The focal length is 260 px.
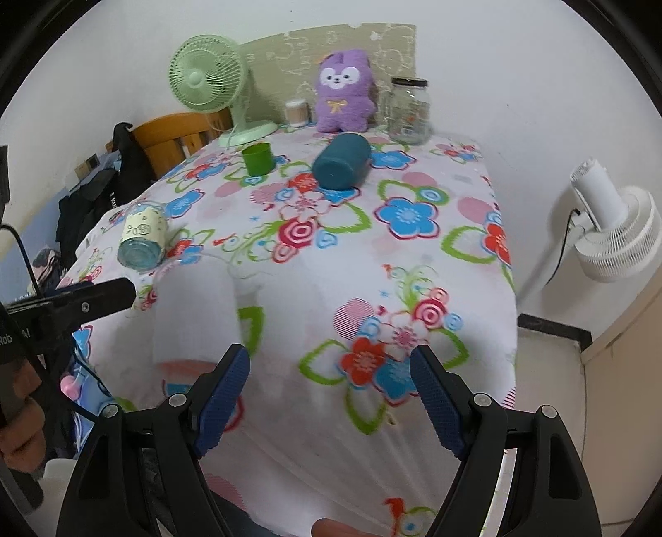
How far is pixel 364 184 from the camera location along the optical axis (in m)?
0.342

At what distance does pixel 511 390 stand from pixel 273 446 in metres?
0.180

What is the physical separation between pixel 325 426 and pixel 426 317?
0.117m

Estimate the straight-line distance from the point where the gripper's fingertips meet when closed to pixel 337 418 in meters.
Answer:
0.062

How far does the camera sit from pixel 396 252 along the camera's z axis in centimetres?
24.8

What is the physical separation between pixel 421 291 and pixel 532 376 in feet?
3.299

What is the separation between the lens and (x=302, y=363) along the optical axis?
0.184 m

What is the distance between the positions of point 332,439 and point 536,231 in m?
0.786

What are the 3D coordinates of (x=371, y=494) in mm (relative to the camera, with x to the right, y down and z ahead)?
(27, 134, 117)

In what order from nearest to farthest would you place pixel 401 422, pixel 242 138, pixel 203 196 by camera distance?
1. pixel 401 422
2. pixel 203 196
3. pixel 242 138

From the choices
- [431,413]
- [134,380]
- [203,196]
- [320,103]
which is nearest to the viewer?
[431,413]

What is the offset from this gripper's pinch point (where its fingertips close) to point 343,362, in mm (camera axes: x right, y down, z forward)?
(9, 23, 52)

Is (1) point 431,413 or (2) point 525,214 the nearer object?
(1) point 431,413

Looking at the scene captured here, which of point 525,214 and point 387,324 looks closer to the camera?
point 387,324

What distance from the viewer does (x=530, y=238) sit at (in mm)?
587

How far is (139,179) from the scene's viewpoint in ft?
2.680

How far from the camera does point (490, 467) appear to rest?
4.1 cm

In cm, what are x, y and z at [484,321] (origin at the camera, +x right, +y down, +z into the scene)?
(13.3, 3.4, 18.8)

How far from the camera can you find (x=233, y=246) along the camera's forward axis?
0.921 feet

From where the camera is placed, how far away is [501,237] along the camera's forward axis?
253 mm

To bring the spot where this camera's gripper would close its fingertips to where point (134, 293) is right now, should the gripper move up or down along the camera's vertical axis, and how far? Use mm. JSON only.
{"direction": "up", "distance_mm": 30}

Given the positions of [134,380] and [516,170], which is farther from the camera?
[516,170]

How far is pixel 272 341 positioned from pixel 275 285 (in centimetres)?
5.8

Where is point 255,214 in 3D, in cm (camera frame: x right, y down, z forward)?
(-9.7, -8.8, 31.8)

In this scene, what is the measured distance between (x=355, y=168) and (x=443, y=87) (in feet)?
1.298

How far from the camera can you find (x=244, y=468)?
0.133 meters

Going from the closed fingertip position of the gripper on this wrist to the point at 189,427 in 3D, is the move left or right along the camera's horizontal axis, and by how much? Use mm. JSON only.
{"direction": "left", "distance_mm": 45}
